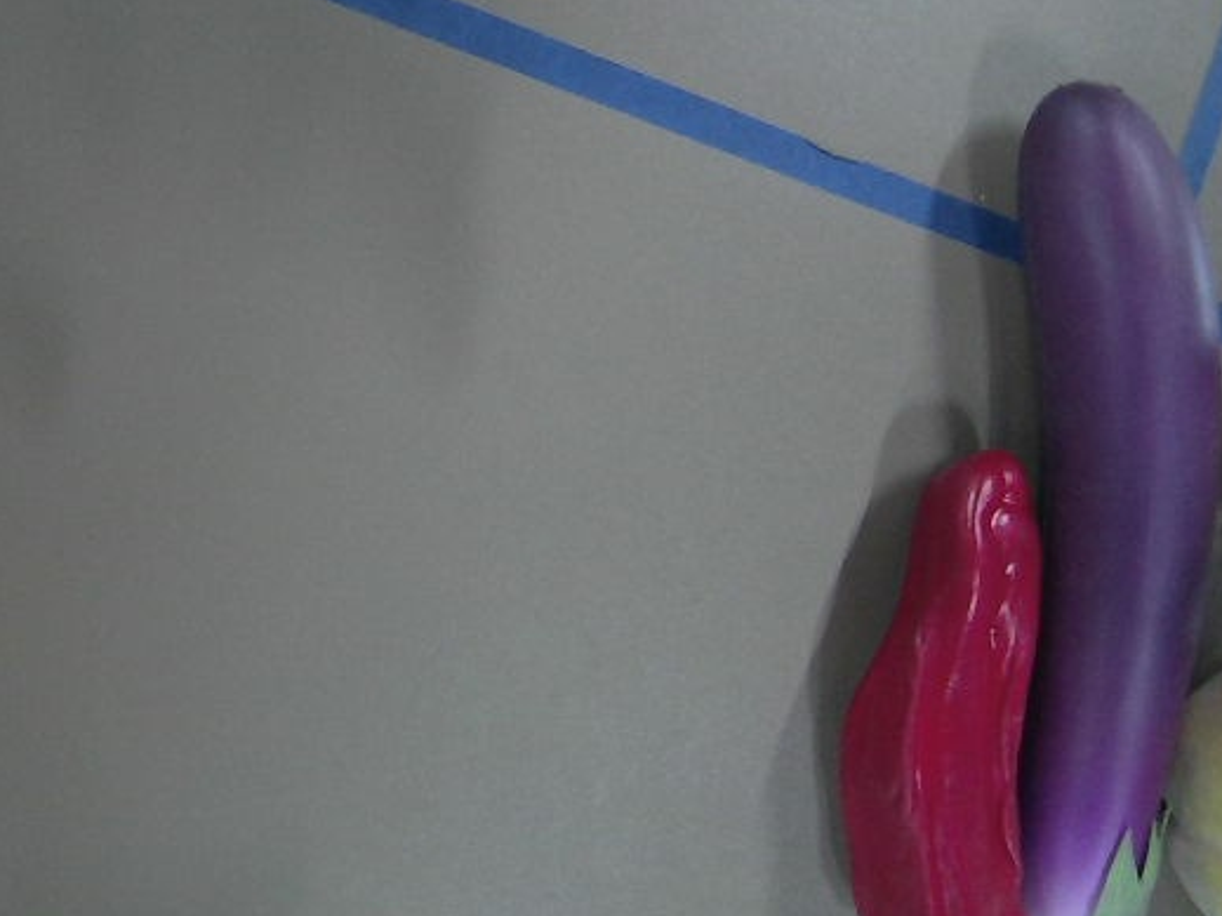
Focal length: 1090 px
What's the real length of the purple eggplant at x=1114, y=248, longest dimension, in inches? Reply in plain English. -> In real life, the purple eggplant at x=1114, y=248 is about 7.2 in long.
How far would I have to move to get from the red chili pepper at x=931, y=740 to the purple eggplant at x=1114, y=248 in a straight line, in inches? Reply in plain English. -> The real-world distance between the red chili pepper at x=931, y=740 and the purple eggplant at x=1114, y=248 is approximately 4.8 in.
